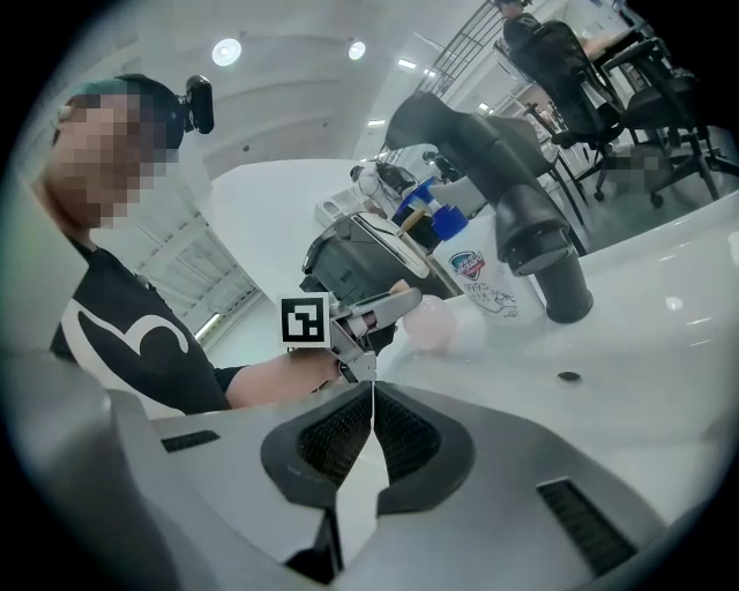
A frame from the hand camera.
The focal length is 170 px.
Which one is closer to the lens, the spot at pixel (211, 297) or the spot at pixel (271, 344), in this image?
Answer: The spot at pixel (211, 297).
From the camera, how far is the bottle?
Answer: 0.14 m.
